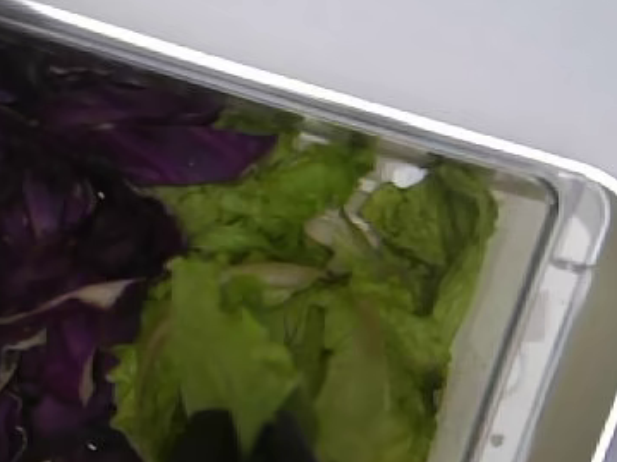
please estimate depth for the point at [468, 194]
Report lengths in metres. Just the number. 0.219
What's the camera's distance to the point at [212, 237] (metres)? Just the number. 0.225
depth from camera for the point at [392, 172]
Report lengths in metres. Just the number. 0.237
